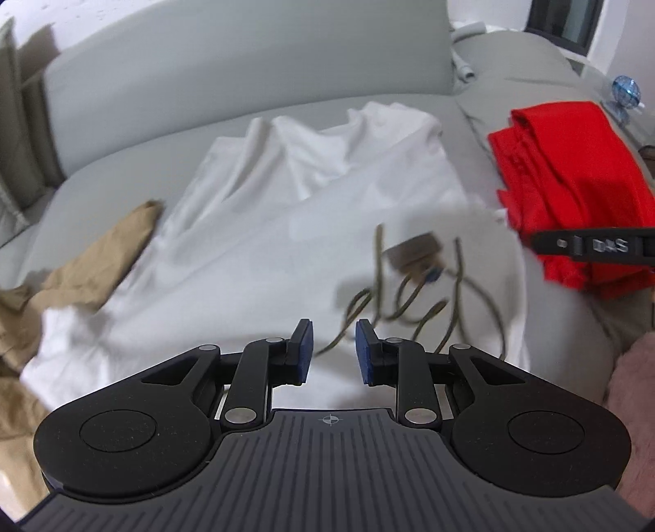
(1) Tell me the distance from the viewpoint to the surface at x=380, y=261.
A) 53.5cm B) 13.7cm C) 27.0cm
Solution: C) 27.0cm
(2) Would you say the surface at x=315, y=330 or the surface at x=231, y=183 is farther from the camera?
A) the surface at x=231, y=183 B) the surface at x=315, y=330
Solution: A) the surface at x=231, y=183
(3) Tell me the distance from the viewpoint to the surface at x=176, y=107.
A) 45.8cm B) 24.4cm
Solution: A) 45.8cm
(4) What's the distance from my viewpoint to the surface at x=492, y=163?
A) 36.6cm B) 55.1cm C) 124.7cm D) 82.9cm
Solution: A) 36.6cm
